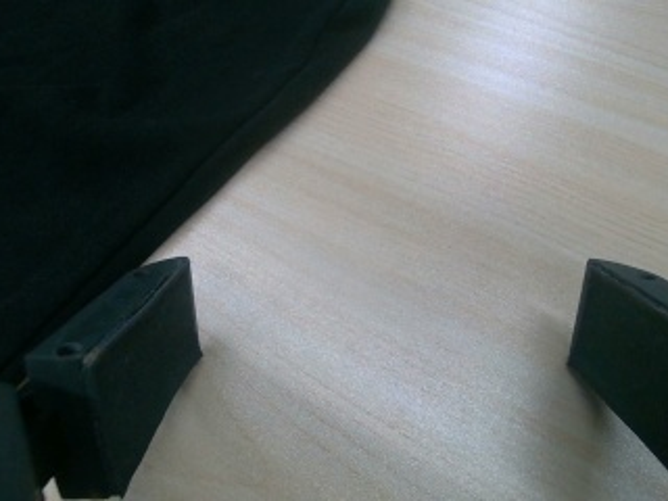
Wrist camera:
> Work out which of the spot at (x=163, y=134) and the spot at (x=349, y=389) is closer to the camera.
The spot at (x=349, y=389)
> Quick sanity check: the spot at (x=666, y=324) more than 40 mm out from the camera?
Yes
> Which would the camera see as farther away: the spot at (x=159, y=69) or the spot at (x=585, y=234)?
The spot at (x=159, y=69)
> How far from the camera would you say the spot at (x=322, y=88) is? [millimetres] A rough figure will do.
151 mm
> Range to the spot at (x=401, y=360)? [millimetres] A rough figure will do.
107 mm
> Calculate the distance from the spot at (x=585, y=234) to the spot at (x=159, y=69). [millimetres] A rough figure will do.
145 mm
